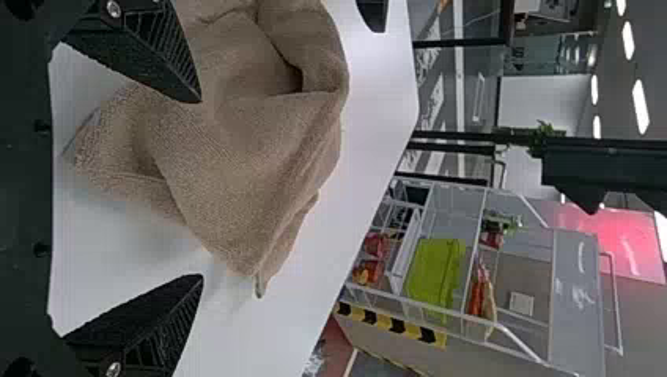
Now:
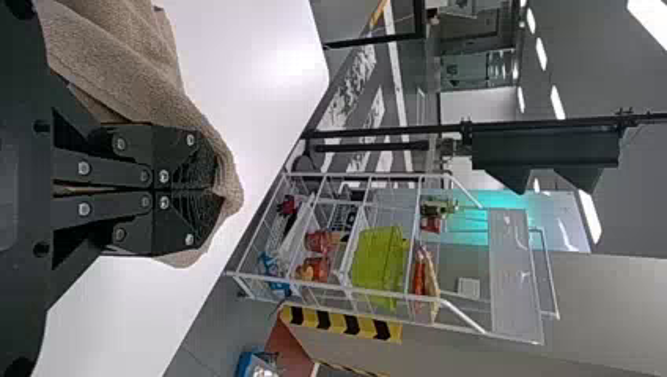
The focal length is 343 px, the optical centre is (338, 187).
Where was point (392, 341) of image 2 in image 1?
[436, 345]
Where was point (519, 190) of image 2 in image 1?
[590, 210]
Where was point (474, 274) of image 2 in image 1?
[528, 290]
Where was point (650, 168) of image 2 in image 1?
out of view
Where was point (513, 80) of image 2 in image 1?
[587, 68]
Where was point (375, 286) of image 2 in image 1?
[430, 300]
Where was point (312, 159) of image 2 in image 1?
hidden
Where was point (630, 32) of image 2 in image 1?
out of view
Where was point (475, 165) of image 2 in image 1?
[545, 180]
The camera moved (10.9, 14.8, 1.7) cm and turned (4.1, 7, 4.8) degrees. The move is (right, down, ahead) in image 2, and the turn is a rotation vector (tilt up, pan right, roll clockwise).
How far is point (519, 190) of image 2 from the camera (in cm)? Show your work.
Same point in image 1: (590, 210)
Lens distortion: small
With the camera's turn undone = (590, 210) rotated by (-4.1, -7, -4.8) degrees = (533, 214)
Parallax in y = 214 - 190 = 24 px
Pixels from centre = 214 - 187 = 27 px
Depth = (focal length * move down - pixels from centre * move ahead) / parallax = (343 * 14.8 - 27 * 1.7) / 24 = (5076.4 - 45.9) / 24 = 5030.5 / 24 = 209.6 cm
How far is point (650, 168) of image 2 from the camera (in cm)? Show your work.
Same point in image 1: out of view, so can't triangulate
Depth by eye ≈ 390.4 cm
